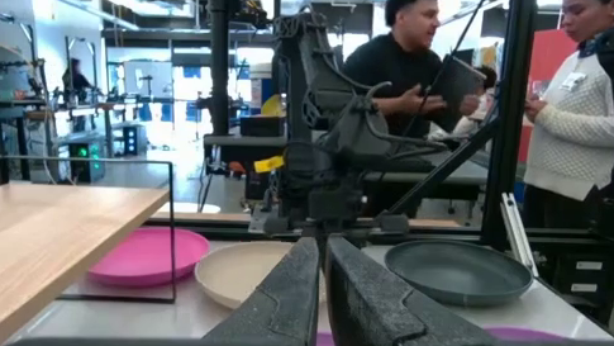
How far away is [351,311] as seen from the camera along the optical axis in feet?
0.259

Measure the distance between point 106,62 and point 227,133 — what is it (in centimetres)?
381.4

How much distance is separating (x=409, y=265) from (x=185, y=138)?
4.052 m

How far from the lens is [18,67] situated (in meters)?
3.327

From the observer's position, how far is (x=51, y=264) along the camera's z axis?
267 mm

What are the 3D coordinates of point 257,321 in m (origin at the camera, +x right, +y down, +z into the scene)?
(-0.008, 0.023, 0.061)

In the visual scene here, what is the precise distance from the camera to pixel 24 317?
221mm

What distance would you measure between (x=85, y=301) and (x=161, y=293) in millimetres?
94

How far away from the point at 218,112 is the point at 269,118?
0.467 feet

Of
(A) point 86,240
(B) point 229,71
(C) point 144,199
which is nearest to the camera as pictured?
(A) point 86,240

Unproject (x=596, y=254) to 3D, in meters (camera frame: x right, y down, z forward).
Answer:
(0.506, 0.143, 0.735)

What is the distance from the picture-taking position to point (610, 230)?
74.1 centimetres

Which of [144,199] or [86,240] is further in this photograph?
[144,199]

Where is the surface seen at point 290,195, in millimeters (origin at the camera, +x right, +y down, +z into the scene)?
(-31, 42, 741)

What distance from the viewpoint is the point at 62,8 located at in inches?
166.49

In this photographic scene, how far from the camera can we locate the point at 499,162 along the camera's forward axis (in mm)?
757

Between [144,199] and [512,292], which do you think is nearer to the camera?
[144,199]

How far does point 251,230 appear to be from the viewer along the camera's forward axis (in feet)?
2.451

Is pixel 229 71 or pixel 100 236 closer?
pixel 100 236

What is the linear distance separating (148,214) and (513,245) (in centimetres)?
59.2

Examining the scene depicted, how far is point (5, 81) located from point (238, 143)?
10.620 feet

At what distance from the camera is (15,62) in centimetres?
329.5

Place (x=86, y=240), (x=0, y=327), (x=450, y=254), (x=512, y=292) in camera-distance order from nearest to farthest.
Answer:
(x=0, y=327)
(x=86, y=240)
(x=512, y=292)
(x=450, y=254)
